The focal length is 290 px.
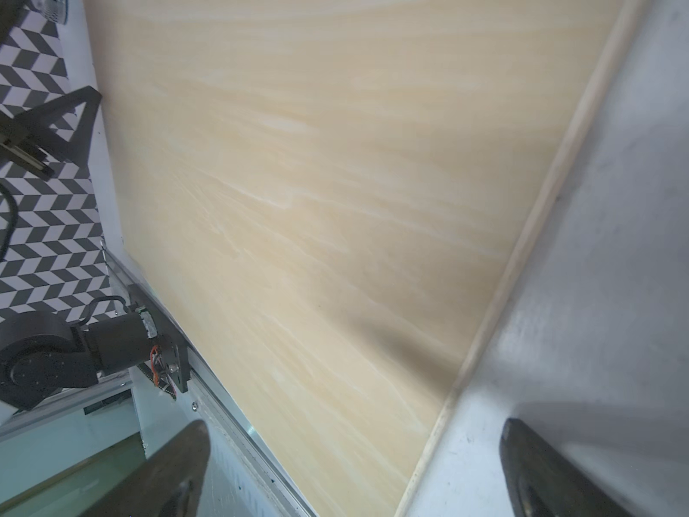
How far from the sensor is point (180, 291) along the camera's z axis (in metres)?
0.266

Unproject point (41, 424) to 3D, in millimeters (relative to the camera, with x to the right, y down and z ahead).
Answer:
(-700, 355, 624)

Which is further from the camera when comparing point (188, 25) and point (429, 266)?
point (188, 25)

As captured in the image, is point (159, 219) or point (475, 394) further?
point (159, 219)

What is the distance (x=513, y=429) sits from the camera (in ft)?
0.271

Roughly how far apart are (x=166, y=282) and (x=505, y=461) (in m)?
0.307

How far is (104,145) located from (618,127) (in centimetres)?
45.5

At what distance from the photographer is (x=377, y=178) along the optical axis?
0.106 metres

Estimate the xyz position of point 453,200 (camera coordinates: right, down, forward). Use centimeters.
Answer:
(3.3, -1.7, 9.2)

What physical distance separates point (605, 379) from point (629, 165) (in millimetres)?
50

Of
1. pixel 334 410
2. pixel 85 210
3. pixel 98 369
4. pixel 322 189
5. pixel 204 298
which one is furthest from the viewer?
pixel 85 210

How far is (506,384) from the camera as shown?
94 mm

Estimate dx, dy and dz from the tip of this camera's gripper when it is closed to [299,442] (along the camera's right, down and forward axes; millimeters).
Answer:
(-25, 56, 86)

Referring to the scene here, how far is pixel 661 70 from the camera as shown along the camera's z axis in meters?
0.062

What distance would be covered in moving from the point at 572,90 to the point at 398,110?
0.044 meters

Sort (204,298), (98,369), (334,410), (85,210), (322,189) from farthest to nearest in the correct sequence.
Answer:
(85,210), (98,369), (204,298), (334,410), (322,189)

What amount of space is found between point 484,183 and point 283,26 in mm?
100

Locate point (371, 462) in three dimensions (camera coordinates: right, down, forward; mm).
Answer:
(13, 93, 140)

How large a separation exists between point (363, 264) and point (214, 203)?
0.120 meters

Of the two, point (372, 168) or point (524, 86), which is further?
point (372, 168)

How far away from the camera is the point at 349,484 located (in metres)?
0.155

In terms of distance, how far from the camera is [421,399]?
0.115 meters

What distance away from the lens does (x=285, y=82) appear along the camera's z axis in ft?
0.410

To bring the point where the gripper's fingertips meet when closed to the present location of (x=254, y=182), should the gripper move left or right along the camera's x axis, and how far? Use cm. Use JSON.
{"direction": "left", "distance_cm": 4.5}

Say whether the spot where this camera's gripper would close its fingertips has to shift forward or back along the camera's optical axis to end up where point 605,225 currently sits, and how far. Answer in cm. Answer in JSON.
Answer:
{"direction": "back", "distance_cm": 2.1}

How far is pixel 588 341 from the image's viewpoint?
3.11 inches

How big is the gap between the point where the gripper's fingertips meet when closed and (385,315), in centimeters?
4.4
